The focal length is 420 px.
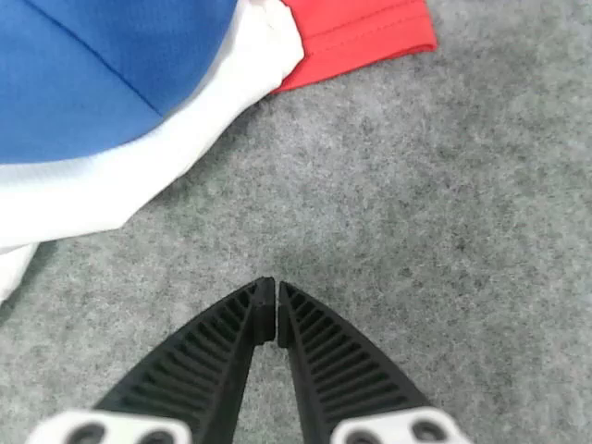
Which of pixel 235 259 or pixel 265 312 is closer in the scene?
pixel 265 312

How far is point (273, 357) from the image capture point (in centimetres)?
13.6

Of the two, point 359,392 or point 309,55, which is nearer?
point 359,392

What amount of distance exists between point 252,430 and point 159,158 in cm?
9.0

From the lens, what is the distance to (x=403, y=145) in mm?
143

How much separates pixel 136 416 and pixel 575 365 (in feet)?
0.441

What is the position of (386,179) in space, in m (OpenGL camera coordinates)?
(0.028, 0.015, -0.142)

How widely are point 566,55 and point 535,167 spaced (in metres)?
0.043

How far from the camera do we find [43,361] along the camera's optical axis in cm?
13.6

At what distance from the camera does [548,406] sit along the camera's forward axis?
0.443ft

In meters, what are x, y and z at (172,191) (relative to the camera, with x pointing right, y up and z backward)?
(-0.045, 0.011, -0.142)

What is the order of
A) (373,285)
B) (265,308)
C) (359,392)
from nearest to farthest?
1. (359,392)
2. (265,308)
3. (373,285)

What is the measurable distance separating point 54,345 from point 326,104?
0.121 m

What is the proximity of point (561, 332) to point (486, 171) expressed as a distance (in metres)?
0.058

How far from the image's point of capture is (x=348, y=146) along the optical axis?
0.143m

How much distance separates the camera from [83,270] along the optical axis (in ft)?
0.455

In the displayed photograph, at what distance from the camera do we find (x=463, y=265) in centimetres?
13.9

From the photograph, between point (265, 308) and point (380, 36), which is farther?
point (380, 36)

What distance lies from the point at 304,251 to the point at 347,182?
2.7 centimetres

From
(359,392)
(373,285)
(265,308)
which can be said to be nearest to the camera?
(359,392)

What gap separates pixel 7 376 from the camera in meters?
0.135

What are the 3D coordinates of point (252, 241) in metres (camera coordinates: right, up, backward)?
(-0.018, -0.006, -0.140)

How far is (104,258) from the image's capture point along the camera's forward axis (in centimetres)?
13.9
